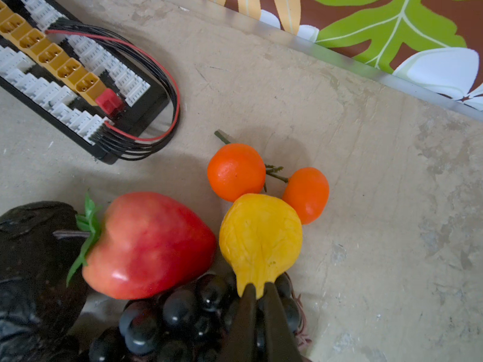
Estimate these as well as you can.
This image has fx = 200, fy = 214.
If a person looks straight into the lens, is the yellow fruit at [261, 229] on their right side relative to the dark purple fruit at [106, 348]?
No.
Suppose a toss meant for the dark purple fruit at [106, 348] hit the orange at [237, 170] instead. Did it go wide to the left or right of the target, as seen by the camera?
Right.
